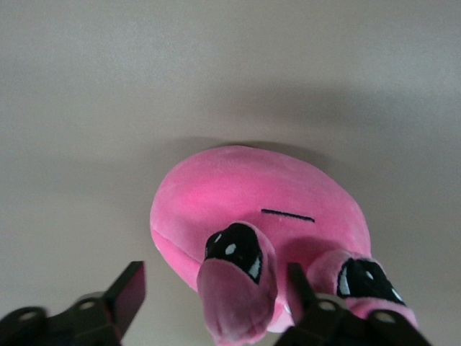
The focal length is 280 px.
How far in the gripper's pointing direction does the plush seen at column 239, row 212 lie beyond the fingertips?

8 mm

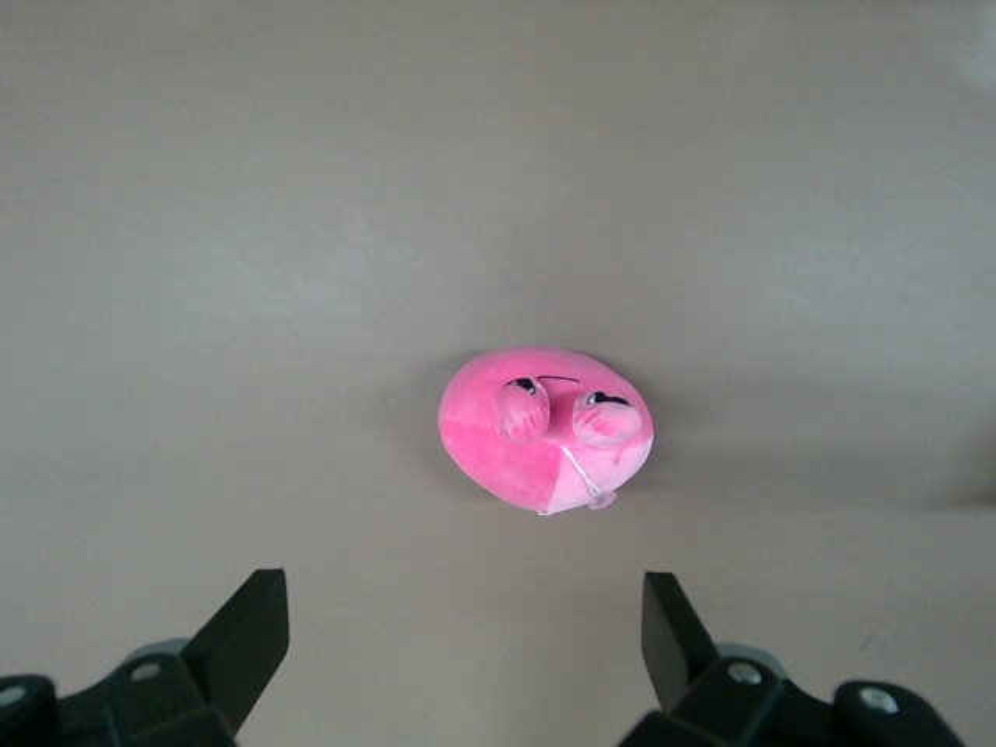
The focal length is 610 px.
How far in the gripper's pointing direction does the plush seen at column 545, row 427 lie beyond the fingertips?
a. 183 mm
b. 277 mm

b.

